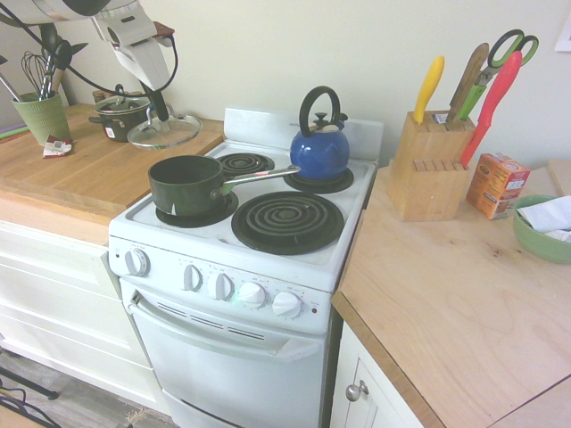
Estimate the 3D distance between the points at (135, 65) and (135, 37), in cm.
7.1
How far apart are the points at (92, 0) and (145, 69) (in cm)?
11.7
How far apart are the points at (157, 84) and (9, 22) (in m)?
0.217
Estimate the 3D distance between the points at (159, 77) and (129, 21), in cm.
9.0
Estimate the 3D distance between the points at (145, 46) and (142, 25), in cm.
3.1
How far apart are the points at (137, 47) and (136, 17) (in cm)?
4.9
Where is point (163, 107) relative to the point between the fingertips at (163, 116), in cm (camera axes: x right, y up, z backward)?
0.8, 1.2, 2.1
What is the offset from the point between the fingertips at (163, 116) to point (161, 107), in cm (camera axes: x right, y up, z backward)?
0.5, 1.2, 2.4
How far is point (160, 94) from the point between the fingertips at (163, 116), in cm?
5.4
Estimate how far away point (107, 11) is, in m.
0.556
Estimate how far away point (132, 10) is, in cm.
57.2
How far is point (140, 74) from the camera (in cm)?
61.9
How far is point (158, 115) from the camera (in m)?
0.722
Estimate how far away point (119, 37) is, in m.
0.545
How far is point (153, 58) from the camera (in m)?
0.577
